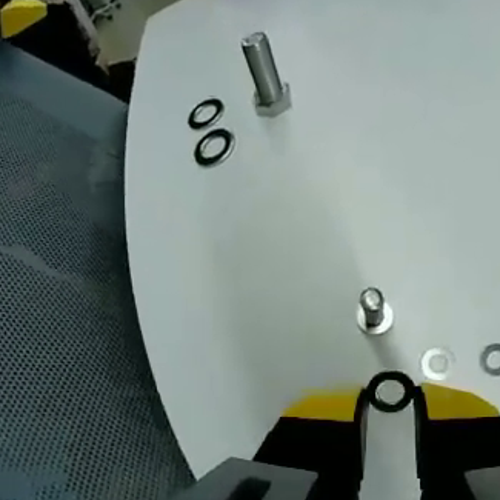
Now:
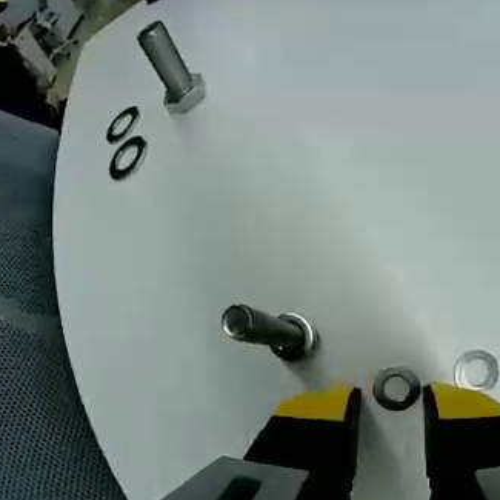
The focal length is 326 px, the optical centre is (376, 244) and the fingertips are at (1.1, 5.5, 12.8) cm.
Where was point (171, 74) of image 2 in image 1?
[266, 82]
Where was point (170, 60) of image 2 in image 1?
[267, 70]
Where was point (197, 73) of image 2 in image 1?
[286, 82]
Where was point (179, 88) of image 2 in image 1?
[270, 94]
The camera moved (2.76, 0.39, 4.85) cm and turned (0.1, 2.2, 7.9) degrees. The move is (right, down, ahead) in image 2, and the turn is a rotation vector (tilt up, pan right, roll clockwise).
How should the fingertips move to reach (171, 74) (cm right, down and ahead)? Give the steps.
Same point in image 1: (266, 82)
Lens distortion: too large to triangulate
Depth ≈ 16.0 cm
Right of the camera ≈ -13.4 cm
Down from the camera ≈ -11.1 cm
From the fingertips = (right, down, depth) − fingertips = (-13.4, -11.1, 16.0) − (1.1, 5.5, 12.8) = (-14.5, -16.6, 3.2) cm
Between the fingers? no
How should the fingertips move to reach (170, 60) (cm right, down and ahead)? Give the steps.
Same point in image 1: (267, 70)
Lens distortion: too large to triangulate
Depth ≈ 15.1 cm
Right of the camera ≈ -13.1 cm
Down from the camera ≈ -11.6 cm
From the fingertips = (right, down, depth) − fingertips = (-13.1, -11.6, 15.1) − (1.1, 5.5, 12.8) = (-14.2, -17.1, 2.3) cm
Between the fingers? no
